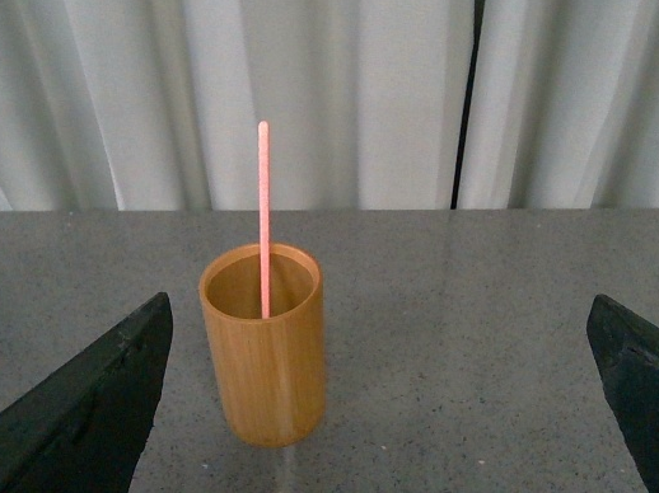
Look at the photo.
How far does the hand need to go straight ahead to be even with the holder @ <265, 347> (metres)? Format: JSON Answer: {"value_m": 0.146}
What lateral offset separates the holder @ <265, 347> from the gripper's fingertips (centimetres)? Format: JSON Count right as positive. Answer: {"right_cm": -4.8}
